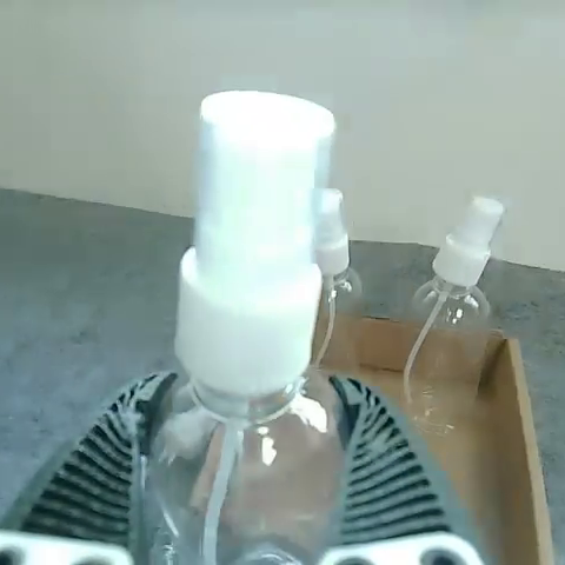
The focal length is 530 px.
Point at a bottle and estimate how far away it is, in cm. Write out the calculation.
Location: (450, 308)
Edges: (409, 309), (489, 319)
Size in pixels = √((489 - 409)² + (319 - 309)²) = 81 px
Physical size ≈ 4.0 cm
Depth = focal length · physical size / size in pixels = 530 · 4.0 / 81 = 26.2 cm
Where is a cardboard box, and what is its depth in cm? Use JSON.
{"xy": [489, 456], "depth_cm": 30.0}
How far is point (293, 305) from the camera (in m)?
0.085
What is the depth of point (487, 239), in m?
0.244
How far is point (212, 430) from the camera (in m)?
0.098
